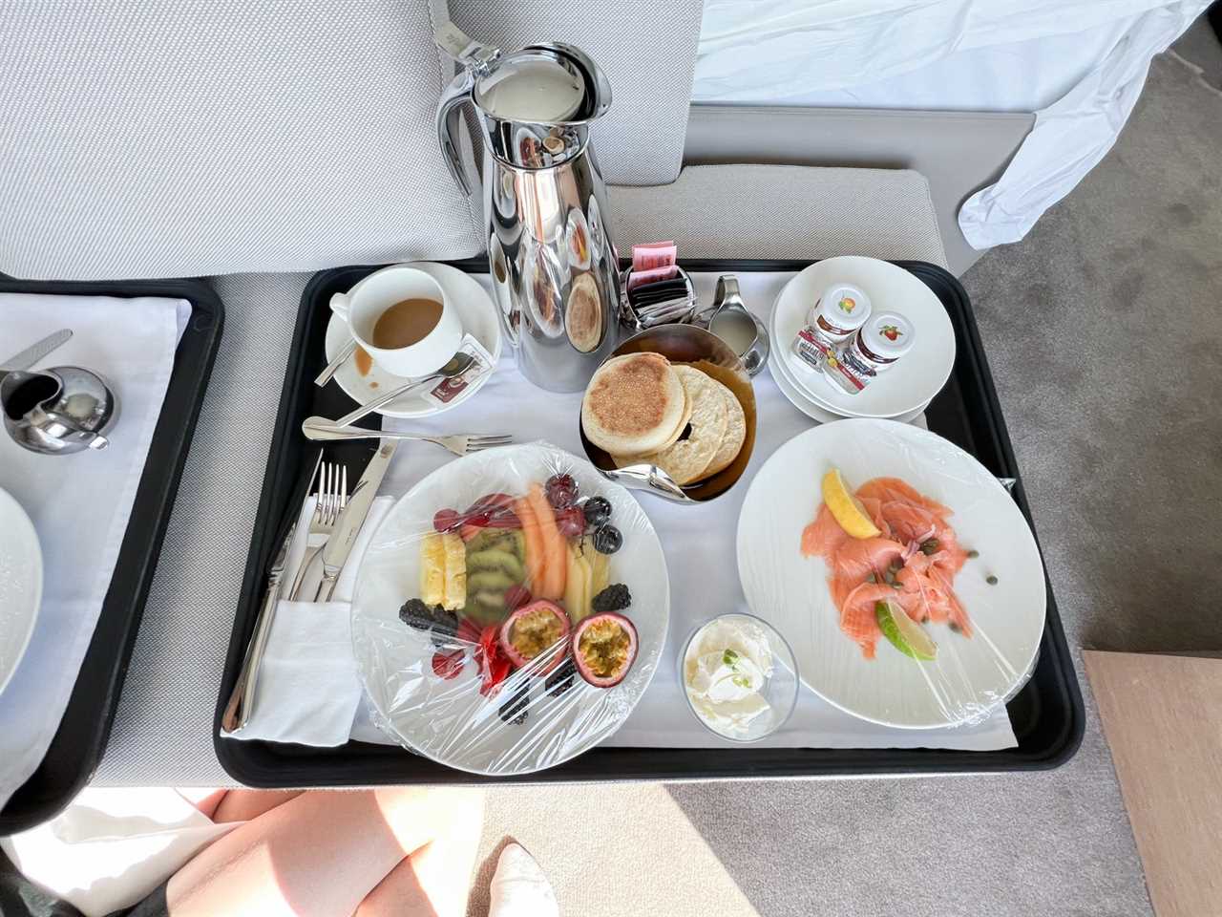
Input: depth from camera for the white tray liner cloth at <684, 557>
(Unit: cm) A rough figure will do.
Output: About 62 centimeters.
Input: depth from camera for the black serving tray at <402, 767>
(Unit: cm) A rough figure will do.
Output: About 57 centimeters.
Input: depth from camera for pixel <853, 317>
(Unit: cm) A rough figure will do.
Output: About 63 centimeters.
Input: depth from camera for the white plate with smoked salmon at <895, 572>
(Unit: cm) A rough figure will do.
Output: About 59 centimeters.
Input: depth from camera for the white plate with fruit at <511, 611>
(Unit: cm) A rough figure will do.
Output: About 57 centimeters.
